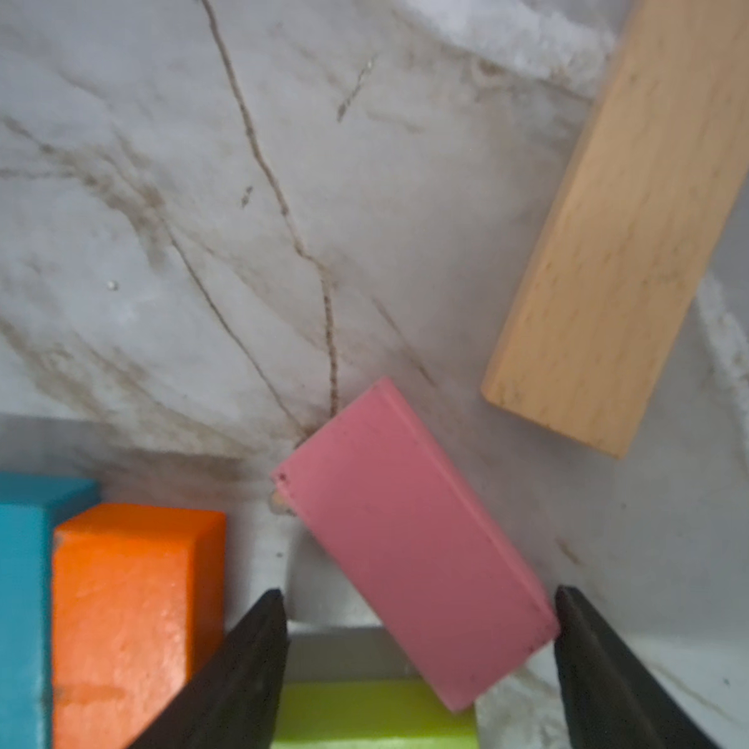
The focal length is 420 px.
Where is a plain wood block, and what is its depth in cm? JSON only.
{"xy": [642, 227], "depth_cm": 7.8}
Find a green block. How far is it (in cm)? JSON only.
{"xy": [369, 714], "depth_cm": 9.1}
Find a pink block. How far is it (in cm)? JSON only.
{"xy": [416, 557], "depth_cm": 8.2}
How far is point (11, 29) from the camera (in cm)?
9.0
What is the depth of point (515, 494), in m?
0.097
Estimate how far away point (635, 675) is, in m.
0.068
